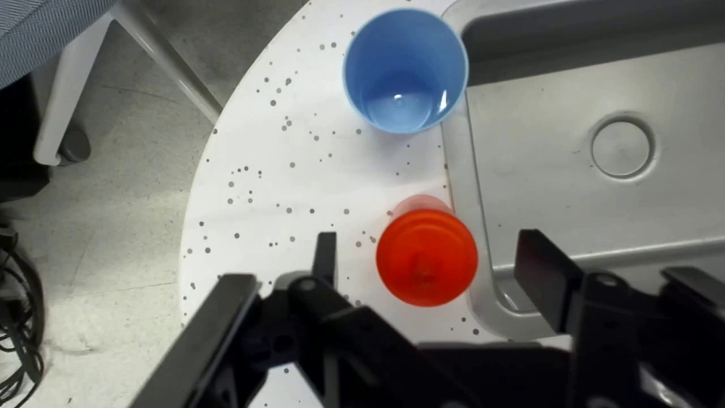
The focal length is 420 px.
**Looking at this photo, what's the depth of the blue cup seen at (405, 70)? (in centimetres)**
22.5

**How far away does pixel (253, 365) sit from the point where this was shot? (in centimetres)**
10.3

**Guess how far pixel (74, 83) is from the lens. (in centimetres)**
71.5

